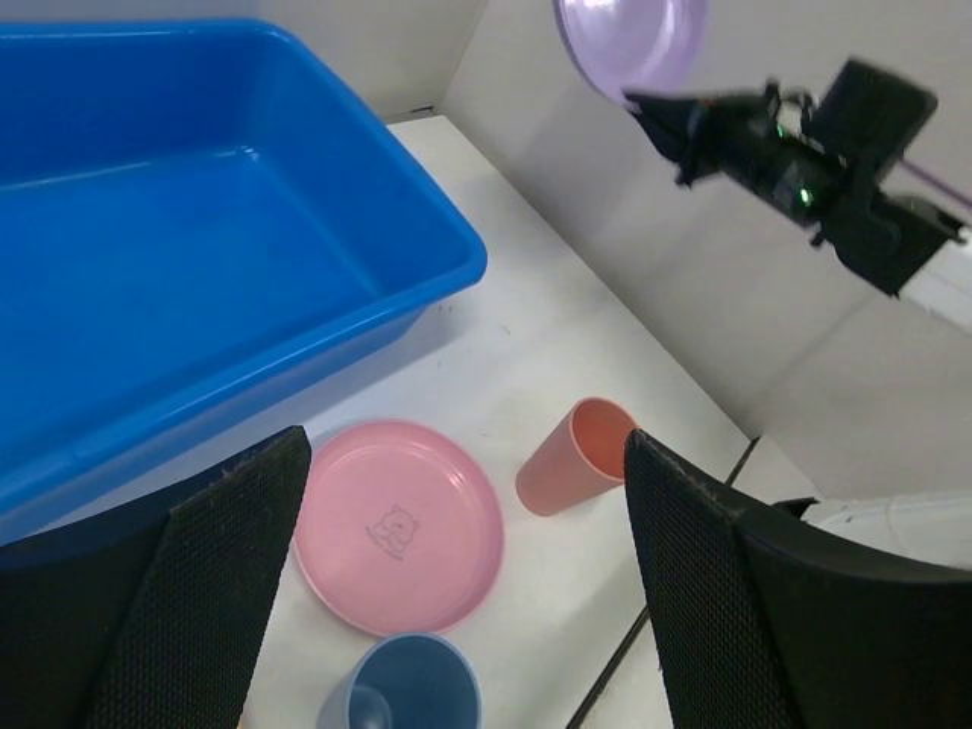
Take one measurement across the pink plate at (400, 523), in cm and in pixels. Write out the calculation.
Real size ≈ 19.3 cm
Edges: (375, 634), (427, 430)
Apparent size = sqrt((427 - 375)^2 + (634 - 430)^2) = 211 px
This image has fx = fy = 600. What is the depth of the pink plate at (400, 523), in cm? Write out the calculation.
Depth = focal length * real size / apparent size = 600 * 19.3 / 211 = 54.9 cm
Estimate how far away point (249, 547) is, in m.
0.115
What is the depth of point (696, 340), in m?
0.885
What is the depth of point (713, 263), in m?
0.824
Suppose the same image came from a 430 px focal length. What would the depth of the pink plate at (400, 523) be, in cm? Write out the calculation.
Depth = focal length * real size / apparent size = 430 * 19.3 / 211 = 39.3 cm
